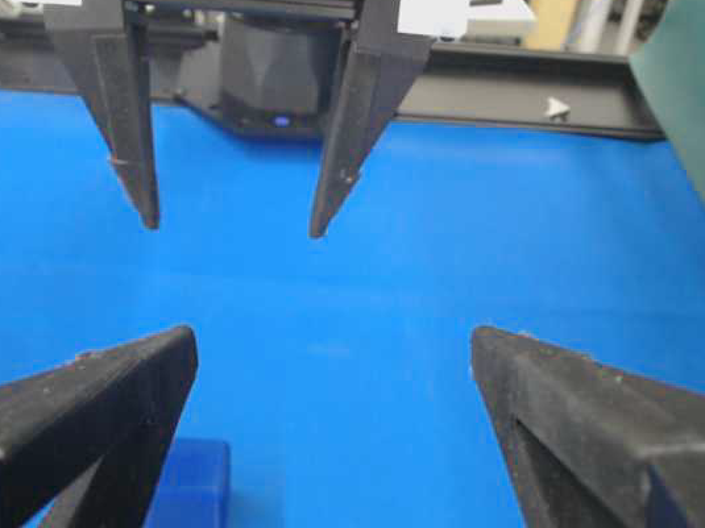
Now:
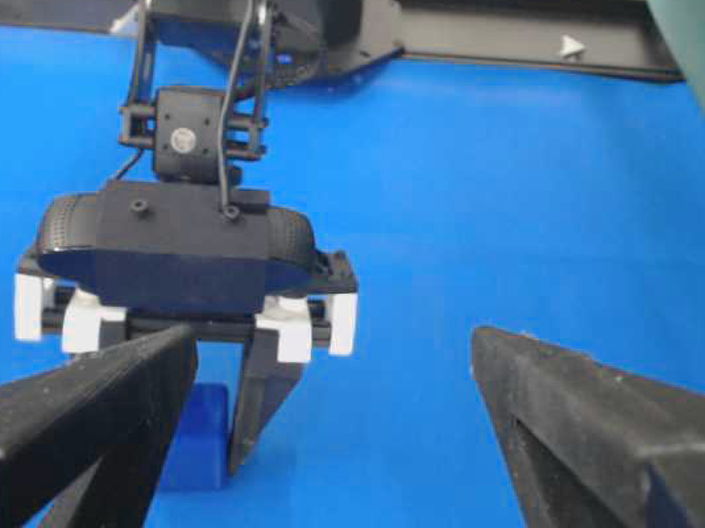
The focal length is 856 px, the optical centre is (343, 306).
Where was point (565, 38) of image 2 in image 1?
[551, 100]
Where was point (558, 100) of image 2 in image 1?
[544, 160]
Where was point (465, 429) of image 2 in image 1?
[454, 480]
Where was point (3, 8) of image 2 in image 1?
[11, 73]
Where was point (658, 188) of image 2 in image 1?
[642, 245]
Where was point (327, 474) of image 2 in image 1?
[319, 525]
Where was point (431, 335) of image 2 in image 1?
[421, 387]
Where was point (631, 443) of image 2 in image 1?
on the gripper
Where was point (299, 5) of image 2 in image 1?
[295, 71]
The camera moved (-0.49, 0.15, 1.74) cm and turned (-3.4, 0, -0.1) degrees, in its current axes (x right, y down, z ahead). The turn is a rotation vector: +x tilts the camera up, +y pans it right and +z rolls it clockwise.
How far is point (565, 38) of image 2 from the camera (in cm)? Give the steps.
Same point in image 1: (551, 100)
Lens distortion: small
Without the rotation = (551, 100) rotated by (3.4, 0, 0.1) degrees = (555, 46)
Parallax in x = 555 − 565 = -10 px
Pixels from centre = 555 − 343 = 212 px
Depth = (focal length × move right − pixels from centre × move ahead) / parallax = (856 × (-0.49) − 212 × 1.74) / (-10) = (-419.44 − 368.88) / (-10) = -788.32 / (-10) = 78.8 cm
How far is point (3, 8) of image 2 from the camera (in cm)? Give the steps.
Same point in image 1: (11, 73)
Lens distortion: small
Without the rotation = (11, 73) rotated by (3.4, 0, 0.1) degrees = (5, 17)
Parallax in y = 17 − 8 = 9 px, too small to triangulate
Depth by eye ≈ 75.4 cm
